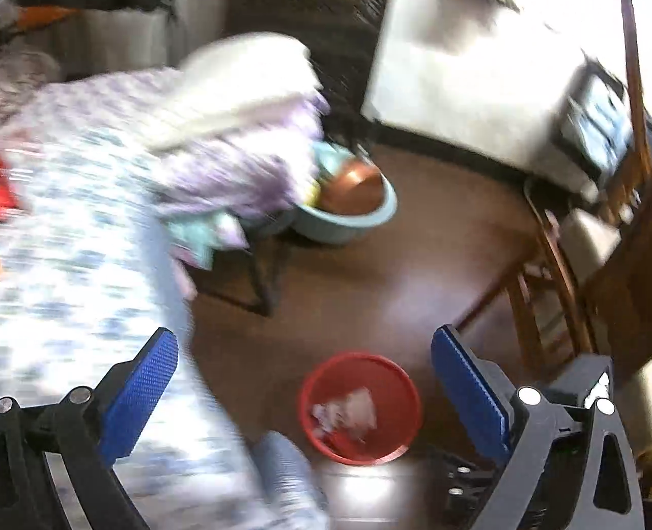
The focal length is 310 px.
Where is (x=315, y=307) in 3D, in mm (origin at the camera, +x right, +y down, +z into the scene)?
(-26, 112, 817)

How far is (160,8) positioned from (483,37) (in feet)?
4.41

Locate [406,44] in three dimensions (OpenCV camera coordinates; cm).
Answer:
(37.0, -94.3, 108.3)

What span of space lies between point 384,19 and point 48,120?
1.25 metres

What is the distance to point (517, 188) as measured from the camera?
5.063 feet

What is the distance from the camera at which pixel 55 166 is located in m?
0.25

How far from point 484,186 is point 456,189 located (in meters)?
0.23

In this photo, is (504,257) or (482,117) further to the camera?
(482,117)

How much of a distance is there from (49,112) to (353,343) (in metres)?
1.33

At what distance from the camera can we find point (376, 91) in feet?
4.19

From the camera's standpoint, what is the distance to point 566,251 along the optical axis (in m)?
0.47

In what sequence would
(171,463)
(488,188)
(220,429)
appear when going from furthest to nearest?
(488,188), (220,429), (171,463)

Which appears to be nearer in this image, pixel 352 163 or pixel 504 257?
pixel 352 163

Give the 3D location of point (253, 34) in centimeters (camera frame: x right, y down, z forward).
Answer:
(-25.2, -83.0, 88.9)

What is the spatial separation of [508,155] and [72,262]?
5.917 ft

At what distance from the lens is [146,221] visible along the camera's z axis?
408 mm

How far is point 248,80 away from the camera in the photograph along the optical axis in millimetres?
433

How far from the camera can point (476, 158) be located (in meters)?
1.45

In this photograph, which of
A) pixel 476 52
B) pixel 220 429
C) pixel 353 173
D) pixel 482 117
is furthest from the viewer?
pixel 482 117

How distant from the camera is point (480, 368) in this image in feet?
0.27

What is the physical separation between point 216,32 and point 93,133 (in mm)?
1053

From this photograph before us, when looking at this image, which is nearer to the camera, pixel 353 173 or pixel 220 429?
pixel 220 429

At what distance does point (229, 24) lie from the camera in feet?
2.81
